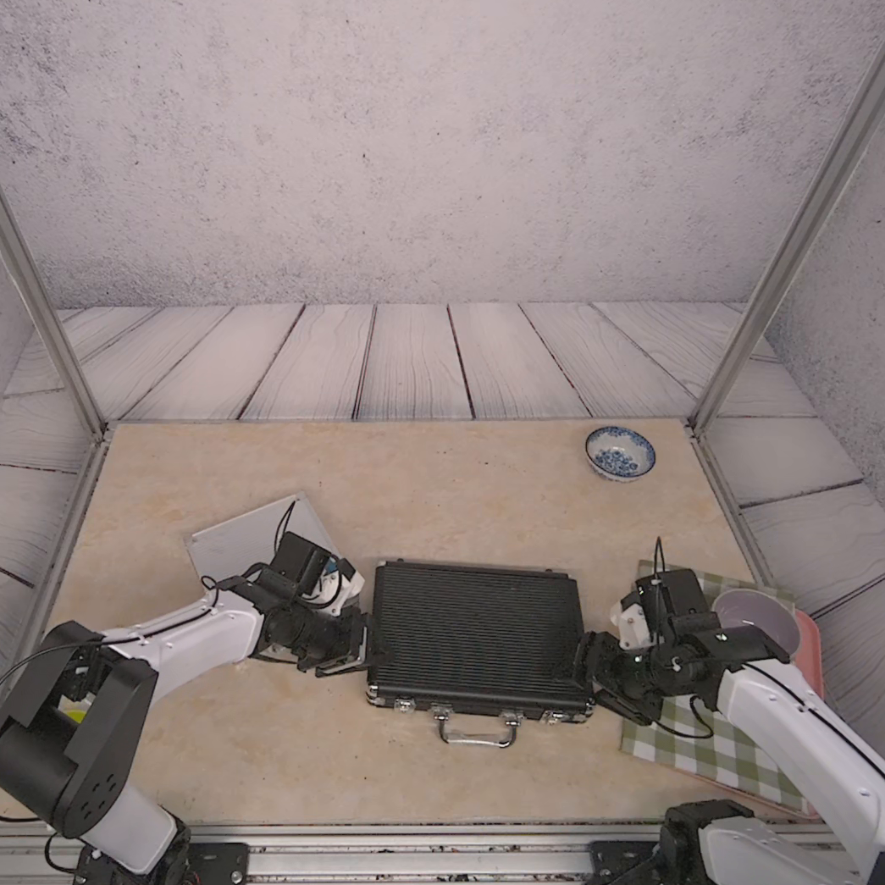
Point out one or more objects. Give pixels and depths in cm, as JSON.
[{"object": "blue white porcelain bowl", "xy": [622, 455], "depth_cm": 115.7}, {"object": "aluminium base rail", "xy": [215, 882], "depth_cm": 74.0}]
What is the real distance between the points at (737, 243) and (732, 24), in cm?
31.3
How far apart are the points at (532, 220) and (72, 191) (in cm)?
68.0
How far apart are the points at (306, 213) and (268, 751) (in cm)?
76.6
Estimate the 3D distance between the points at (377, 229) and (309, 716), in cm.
72.1
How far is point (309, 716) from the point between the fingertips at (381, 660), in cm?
13.0
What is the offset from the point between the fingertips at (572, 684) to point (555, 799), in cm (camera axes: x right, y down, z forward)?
-3.1, 13.5, -2.8
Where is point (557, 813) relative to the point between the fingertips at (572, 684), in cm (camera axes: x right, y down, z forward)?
-3.3, 14.5, -4.3
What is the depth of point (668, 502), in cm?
111.2
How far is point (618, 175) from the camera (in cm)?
91.5
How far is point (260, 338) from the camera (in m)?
1.127
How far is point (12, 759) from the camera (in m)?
0.458
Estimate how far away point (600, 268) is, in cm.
102.7
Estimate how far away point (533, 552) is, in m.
1.051
